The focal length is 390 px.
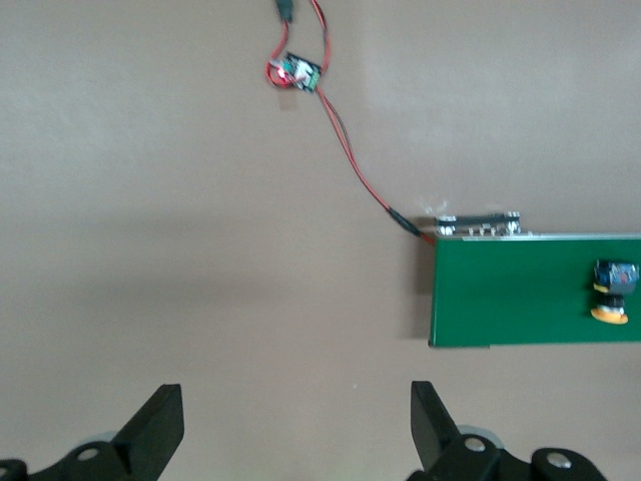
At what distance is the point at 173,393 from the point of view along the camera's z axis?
0.14 m

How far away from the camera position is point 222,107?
51.5 centimetres

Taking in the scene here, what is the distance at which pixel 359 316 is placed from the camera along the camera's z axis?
0.59 m

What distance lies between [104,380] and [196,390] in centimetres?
14.3

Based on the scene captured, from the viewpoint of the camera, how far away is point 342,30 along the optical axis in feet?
1.63

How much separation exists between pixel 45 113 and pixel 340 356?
0.53 meters

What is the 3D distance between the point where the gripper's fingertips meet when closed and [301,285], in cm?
40.9

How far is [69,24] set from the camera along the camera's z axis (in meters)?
0.49

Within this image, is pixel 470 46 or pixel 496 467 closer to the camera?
pixel 496 467

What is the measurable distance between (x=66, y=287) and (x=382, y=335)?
1.552ft

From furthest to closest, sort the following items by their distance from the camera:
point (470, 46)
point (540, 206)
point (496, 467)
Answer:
point (540, 206), point (470, 46), point (496, 467)

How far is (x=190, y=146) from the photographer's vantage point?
0.53m

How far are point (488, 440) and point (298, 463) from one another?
2.045ft

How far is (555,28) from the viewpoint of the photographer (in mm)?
502

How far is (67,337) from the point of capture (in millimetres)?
581

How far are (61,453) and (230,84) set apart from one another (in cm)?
63.7

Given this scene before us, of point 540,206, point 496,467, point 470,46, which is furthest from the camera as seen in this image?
point 540,206

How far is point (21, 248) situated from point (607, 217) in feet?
2.78

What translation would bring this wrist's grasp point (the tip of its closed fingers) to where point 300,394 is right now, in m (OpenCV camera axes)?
(-0.025, 0.174, 0.448)

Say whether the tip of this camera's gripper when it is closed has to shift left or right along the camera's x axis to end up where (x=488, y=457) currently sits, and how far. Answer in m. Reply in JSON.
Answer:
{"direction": "right", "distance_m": 0.053}

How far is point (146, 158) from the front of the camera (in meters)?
0.53

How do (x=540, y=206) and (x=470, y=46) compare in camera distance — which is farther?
(x=540, y=206)

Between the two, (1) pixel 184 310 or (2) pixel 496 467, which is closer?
(2) pixel 496 467

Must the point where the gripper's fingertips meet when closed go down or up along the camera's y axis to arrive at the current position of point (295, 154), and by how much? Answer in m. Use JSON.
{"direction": "up", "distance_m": 0.185}

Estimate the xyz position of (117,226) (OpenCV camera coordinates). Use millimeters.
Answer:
(-291, -25, 546)

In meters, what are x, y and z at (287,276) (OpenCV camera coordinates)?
(-0.052, 0.046, 0.569)

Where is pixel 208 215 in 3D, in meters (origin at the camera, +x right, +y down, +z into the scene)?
(-0.162, -0.041, 0.547)
